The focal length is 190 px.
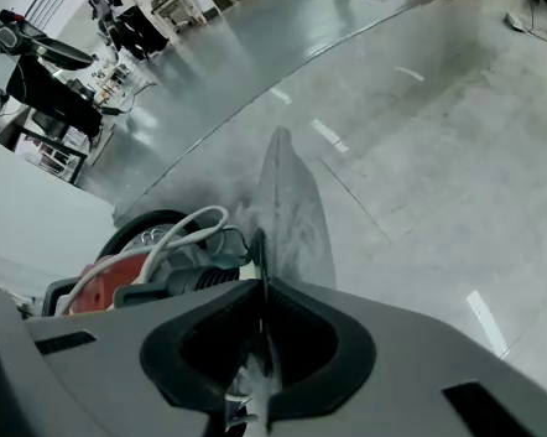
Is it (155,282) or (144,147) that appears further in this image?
(144,147)

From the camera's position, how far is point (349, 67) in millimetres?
337

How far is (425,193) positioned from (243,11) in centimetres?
134.0

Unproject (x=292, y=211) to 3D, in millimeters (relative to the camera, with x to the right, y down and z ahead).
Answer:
(13, -5, 132)

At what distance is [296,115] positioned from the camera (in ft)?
1.306

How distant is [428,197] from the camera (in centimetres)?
39.3

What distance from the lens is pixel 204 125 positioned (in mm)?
378

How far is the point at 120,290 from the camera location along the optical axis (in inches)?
4.52

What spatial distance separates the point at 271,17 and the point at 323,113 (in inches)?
21.14

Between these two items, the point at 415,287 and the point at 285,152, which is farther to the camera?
the point at 415,287

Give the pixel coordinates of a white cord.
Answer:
[186,234]

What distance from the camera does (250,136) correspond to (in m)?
0.400

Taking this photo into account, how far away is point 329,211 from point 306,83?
1.052 ft

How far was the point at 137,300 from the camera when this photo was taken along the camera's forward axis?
0.126m

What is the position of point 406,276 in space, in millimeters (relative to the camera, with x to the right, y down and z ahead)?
(298, 140, 377)

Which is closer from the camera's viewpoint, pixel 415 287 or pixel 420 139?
pixel 415 287

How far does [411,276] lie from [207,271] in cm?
43.6

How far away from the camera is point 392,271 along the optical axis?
15.43 inches
